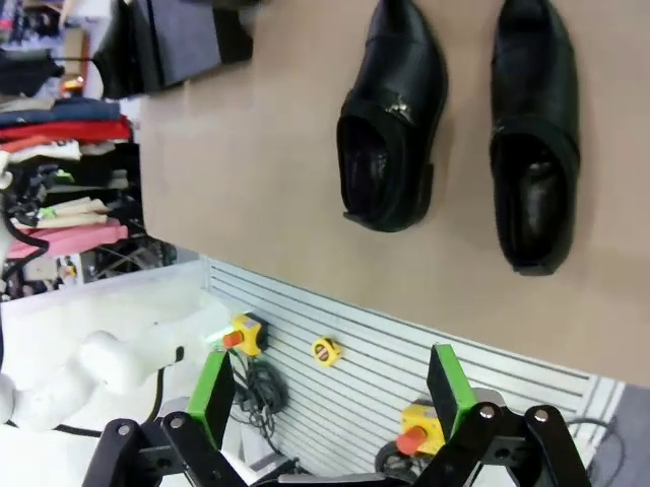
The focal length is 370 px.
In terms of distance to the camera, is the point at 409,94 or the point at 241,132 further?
the point at 241,132

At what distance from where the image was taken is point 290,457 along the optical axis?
0.936 m

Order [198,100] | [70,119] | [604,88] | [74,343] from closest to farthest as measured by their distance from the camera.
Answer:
1. [604,88]
2. [198,100]
3. [70,119]
4. [74,343]

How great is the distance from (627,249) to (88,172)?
1.896 meters

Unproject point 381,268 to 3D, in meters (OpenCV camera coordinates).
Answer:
(0.070, 0.025, 0.466)

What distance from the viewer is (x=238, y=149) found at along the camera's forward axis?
24.31 inches

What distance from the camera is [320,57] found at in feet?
1.525

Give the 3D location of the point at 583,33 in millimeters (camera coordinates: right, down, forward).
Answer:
(248, -208, 249)

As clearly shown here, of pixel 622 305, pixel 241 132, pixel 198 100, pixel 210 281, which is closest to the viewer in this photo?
pixel 622 305

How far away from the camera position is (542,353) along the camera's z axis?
13.49 inches

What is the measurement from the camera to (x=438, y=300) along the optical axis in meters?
0.421

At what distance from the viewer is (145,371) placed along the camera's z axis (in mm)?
761

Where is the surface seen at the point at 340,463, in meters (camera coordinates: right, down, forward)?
(0.035, 0.523, 0.800)

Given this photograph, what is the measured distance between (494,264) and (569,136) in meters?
0.171

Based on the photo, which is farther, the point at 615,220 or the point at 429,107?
the point at 429,107

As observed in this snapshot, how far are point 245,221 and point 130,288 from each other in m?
1.488

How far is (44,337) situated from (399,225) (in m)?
1.822

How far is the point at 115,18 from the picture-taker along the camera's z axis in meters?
0.605

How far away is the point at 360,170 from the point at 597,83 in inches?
10.27

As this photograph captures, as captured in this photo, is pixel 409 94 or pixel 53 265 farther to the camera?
pixel 53 265

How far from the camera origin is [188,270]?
208.2 cm

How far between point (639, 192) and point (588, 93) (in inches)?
4.10

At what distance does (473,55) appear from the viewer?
1.090 ft
